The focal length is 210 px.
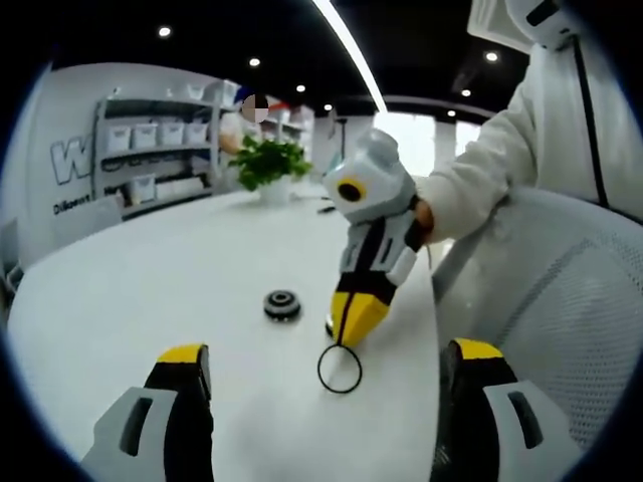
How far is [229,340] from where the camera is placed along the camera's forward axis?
188 millimetres

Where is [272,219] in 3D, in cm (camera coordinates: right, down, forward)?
(-16.8, -8.4, 65.5)

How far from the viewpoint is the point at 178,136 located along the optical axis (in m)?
1.62

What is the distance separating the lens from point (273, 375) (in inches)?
6.15

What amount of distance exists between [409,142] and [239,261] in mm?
5390

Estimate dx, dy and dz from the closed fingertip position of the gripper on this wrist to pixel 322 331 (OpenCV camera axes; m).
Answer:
(-0.008, 0.032, 0.098)

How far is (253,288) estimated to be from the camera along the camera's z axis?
0.28 m

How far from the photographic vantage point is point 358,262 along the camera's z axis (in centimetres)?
20.3

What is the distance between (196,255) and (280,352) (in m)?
0.30

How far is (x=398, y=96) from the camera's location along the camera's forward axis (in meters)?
3.67

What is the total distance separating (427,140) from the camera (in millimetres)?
4373

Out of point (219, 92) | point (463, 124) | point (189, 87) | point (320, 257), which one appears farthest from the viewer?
point (463, 124)

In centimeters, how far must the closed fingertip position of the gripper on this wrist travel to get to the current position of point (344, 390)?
6.8

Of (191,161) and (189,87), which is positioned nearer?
(189,87)

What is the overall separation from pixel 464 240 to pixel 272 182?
29.47 inches

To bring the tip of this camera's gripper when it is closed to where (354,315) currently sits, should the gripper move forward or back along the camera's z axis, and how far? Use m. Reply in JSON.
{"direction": "forward", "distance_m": 0.049}

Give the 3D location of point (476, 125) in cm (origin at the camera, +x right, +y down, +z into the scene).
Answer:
(375.9, -302.5, 370.9)

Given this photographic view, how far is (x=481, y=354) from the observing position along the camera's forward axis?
0.07 meters

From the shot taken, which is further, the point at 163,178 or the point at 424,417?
the point at 163,178

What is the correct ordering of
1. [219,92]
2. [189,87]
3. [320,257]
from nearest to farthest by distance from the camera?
1. [320,257]
2. [189,87]
3. [219,92]

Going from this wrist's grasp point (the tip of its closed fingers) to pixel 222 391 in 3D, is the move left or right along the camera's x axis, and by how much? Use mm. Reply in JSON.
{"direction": "left", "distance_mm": 89}

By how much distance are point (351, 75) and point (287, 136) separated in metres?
1.85

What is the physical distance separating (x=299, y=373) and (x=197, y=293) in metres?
0.19

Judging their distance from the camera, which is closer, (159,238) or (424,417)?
(424,417)

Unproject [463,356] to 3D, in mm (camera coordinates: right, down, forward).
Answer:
(65, 53, 76)

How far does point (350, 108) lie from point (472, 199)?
5816 mm

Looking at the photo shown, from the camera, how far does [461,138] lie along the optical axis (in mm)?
4012
